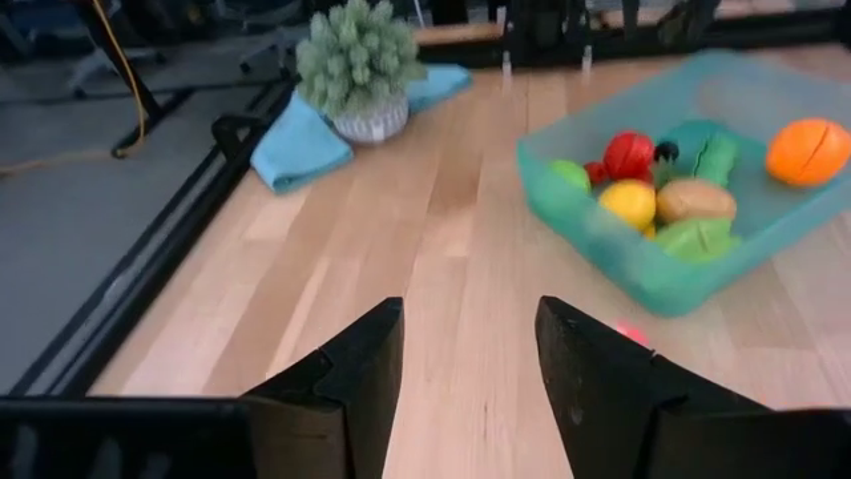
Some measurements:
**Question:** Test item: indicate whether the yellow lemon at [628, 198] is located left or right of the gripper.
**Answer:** right

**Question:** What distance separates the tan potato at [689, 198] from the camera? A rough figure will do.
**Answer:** around 13 inches

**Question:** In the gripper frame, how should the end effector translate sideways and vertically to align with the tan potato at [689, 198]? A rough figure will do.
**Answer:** 8 inches to the right, 1 inch down

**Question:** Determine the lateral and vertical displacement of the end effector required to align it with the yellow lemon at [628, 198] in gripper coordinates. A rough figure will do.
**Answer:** 6 inches to the right / 1 inch down

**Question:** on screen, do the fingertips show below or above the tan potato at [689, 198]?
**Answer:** below

